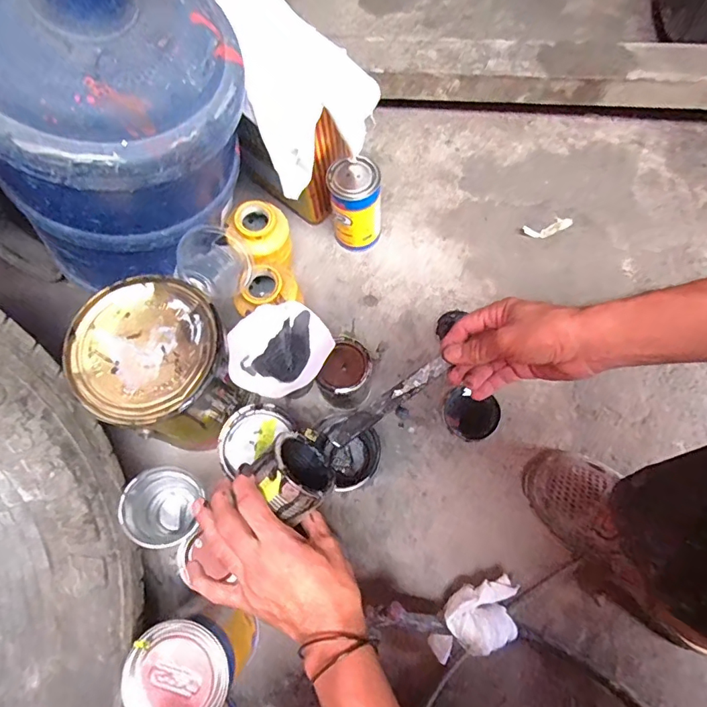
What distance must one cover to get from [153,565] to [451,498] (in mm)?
402

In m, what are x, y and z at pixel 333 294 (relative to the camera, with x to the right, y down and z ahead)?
(-0.031, -0.092, 0.742)

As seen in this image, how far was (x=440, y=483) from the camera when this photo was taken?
64.4cm

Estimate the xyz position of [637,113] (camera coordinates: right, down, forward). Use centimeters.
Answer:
(45.5, -38.5, 76.3)

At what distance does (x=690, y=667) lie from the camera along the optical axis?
56.3cm

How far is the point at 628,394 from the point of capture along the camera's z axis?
2.172 feet

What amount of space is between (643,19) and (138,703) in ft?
4.305

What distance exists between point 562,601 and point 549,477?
157mm

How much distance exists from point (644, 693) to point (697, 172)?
2.489 ft

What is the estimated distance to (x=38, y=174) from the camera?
39.6cm

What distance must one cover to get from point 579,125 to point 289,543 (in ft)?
2.610

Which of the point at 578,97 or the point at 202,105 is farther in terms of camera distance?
the point at 578,97

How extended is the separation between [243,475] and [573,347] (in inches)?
12.26

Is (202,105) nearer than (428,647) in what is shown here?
Yes

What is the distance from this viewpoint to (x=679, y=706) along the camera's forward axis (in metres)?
0.544

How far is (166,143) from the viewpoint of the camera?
15.97 inches

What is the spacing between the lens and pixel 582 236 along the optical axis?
0.753 metres

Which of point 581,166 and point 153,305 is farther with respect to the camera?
point 581,166

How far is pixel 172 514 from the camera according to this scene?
630 mm

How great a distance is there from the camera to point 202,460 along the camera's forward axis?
64.4 cm

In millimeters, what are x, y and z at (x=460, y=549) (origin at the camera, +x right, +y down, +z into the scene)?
(138, 253, 616)

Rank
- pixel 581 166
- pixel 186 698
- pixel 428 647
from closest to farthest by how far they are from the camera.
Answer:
pixel 186 698
pixel 428 647
pixel 581 166

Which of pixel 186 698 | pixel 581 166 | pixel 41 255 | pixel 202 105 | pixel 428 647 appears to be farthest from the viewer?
pixel 581 166
